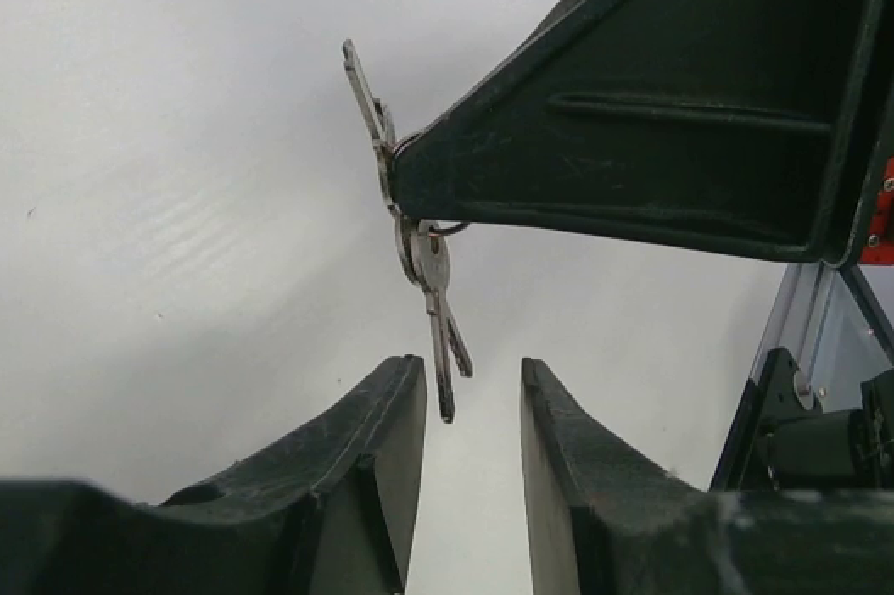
How far forward of the tool tip is the key at (428, 250), along the tool axis? Answer: 0.019 m along the approach axis.
Is the key at (428, 250) on the gripper's line, within 0.01 m? Answer: Nope
